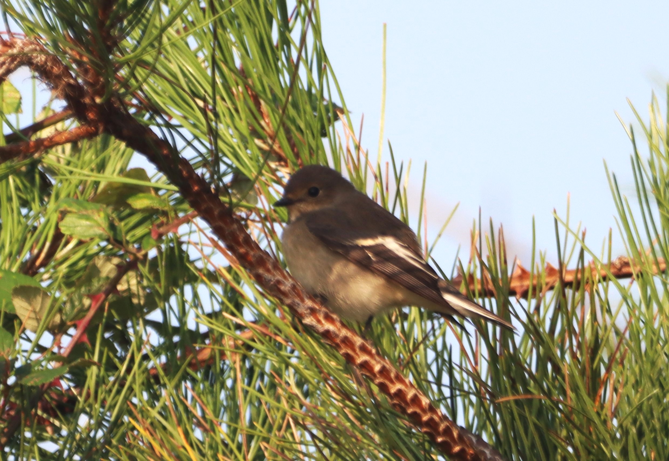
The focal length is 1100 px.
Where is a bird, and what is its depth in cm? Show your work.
Location: (361, 253)
Endpoints: (281, 198), (514, 329)
Size in pixels = √((514 - 281)² + (329 - 198)²) = 267 px
Physical size ≈ 12.3 cm
Depth = focal length × physical size / size in pixels = 1100 × 12.3 / 267 = 50.7 cm
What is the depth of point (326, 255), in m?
0.523
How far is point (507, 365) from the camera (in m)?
0.347
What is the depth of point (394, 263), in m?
0.503
